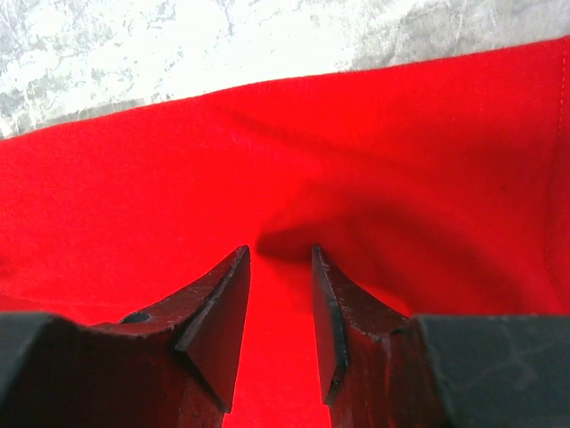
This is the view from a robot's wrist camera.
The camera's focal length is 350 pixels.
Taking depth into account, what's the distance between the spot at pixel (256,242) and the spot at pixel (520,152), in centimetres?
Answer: 10.4 cm
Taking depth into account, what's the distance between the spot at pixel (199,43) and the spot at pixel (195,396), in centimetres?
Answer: 12.1 cm
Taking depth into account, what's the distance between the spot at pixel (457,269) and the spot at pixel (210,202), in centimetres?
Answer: 10.5 cm
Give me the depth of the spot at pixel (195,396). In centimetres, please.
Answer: 7.3 cm
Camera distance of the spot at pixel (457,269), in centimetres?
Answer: 13.1 cm
